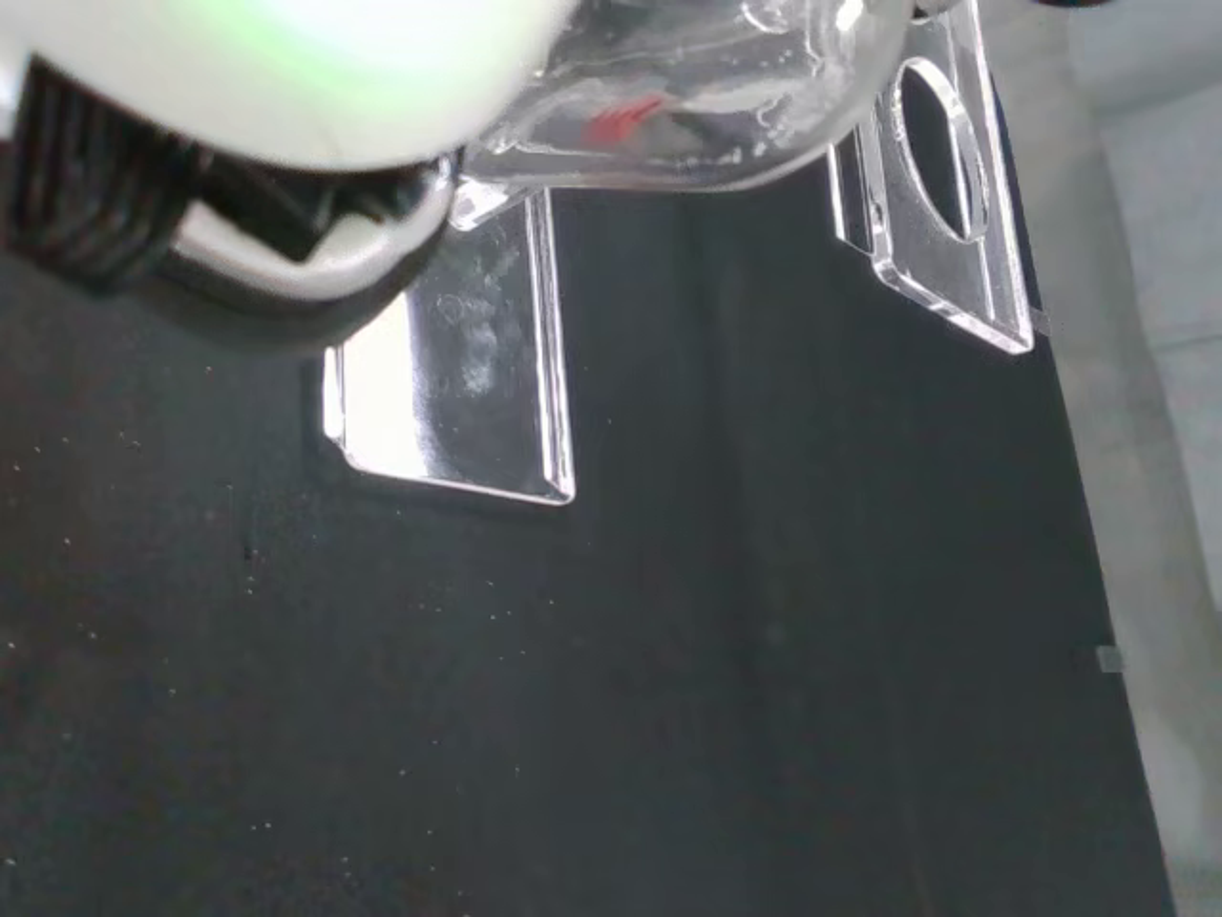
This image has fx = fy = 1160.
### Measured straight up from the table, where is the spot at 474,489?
Approximately 0.0 cm.

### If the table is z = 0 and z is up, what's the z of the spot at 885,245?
Approximately 17.4 cm.

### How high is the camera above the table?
Approximately 27.4 cm.

